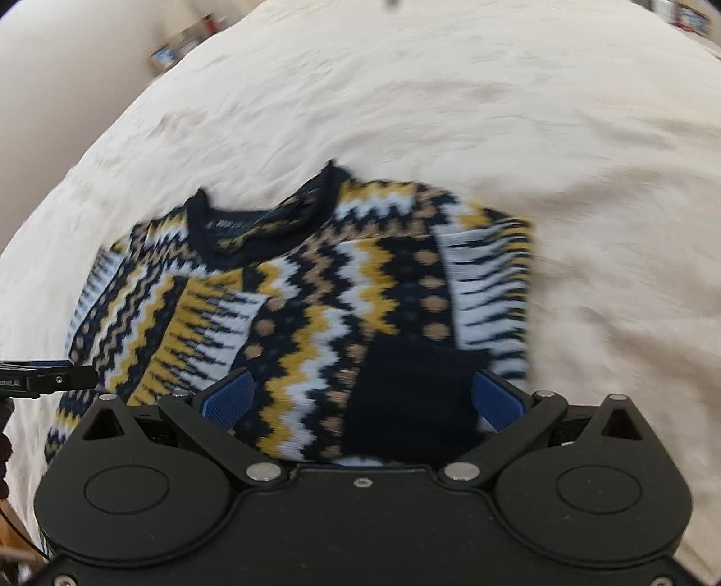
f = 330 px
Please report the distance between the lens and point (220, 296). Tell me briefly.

About 9.2 inches from the camera.

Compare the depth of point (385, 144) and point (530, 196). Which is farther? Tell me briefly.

point (385, 144)

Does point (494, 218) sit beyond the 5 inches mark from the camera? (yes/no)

yes

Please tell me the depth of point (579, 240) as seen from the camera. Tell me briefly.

7.6 inches or so.

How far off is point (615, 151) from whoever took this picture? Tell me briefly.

8.3 inches or so.

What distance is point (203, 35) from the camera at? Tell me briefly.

It's 48.4 inches away.

